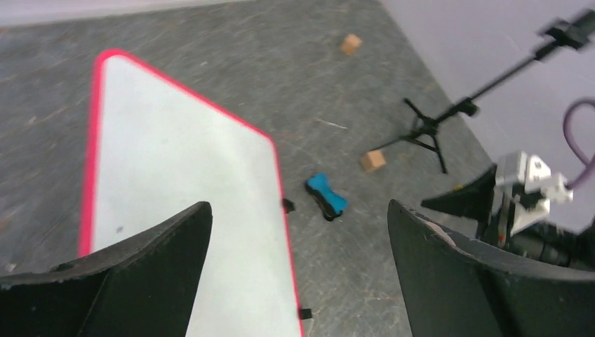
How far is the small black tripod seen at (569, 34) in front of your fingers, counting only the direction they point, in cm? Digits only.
28.3
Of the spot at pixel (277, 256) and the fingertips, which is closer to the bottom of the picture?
the spot at pixel (277, 256)
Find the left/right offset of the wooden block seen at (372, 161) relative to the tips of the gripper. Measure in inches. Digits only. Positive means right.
5.2
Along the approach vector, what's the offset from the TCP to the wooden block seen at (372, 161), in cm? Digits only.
28.0
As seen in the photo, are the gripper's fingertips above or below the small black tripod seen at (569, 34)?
below
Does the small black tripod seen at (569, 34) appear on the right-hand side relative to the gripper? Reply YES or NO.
YES
